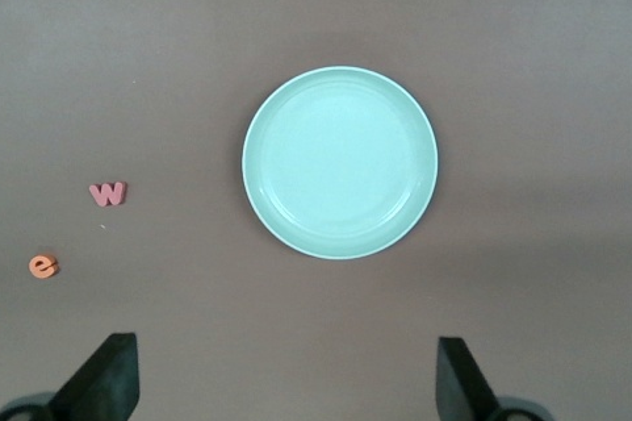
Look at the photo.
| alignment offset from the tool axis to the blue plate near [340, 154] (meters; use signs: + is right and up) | [0.031, 0.025] |
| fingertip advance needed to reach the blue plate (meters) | 0.377 |
